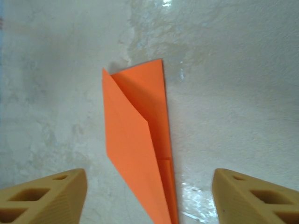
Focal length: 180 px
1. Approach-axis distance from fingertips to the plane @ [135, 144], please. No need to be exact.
Projected onto the approach axis, the distance from the fingertips to the plane @ [135, 144] comes to 9 cm.
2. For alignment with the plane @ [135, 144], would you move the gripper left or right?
For alignment with the plane @ [135, 144], the direction of travel is left.
